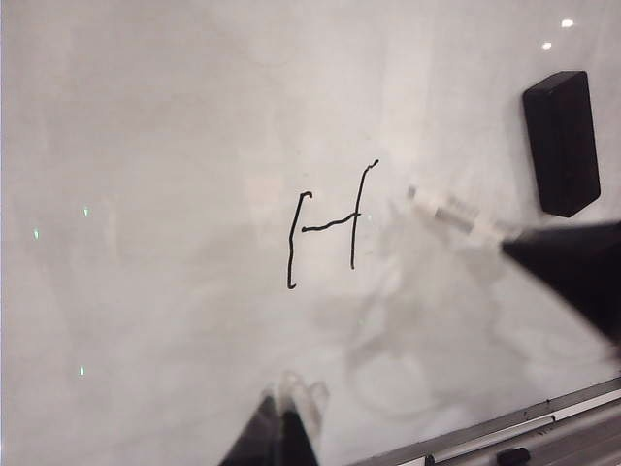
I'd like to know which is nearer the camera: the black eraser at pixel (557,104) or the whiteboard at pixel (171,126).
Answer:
The whiteboard
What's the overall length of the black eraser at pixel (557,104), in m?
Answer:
About 0.127 m
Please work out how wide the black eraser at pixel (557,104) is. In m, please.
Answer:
About 0.055 m
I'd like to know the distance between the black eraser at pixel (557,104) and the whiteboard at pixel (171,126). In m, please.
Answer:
About 0.307 m
